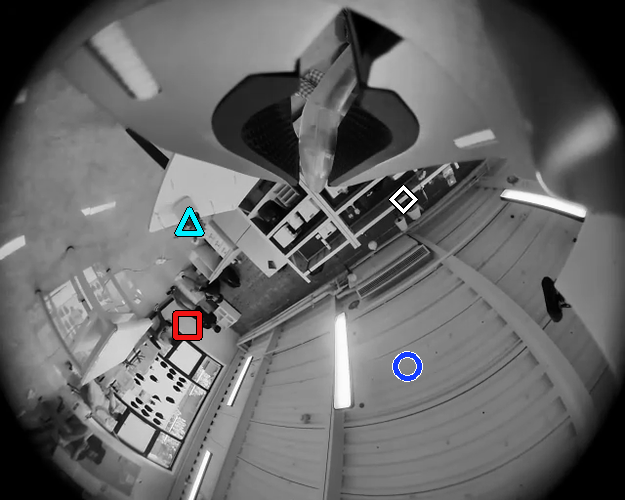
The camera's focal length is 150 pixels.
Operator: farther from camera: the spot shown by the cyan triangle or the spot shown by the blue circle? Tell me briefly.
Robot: Probably the spot shown by the blue circle.
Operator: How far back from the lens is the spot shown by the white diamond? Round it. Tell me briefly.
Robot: The camera is 1.8 m from the spot shown by the white diamond.
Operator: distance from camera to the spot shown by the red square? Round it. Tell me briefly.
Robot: About 3.4 m.
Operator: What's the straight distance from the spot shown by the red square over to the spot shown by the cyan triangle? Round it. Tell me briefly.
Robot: Just about 4.8 m.
